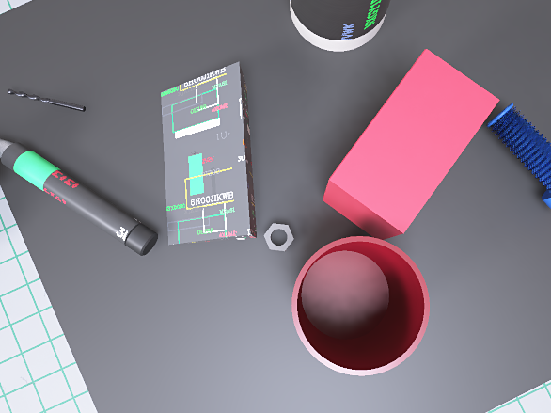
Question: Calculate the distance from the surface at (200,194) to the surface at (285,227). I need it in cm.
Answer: 5.4

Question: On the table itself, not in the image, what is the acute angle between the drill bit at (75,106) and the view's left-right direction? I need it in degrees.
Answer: 14

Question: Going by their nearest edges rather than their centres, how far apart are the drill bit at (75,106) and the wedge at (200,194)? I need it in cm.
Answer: 4.8

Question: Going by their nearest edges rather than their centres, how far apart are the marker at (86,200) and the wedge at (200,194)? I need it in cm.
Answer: 0.6

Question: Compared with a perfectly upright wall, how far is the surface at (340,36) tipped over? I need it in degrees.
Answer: 0

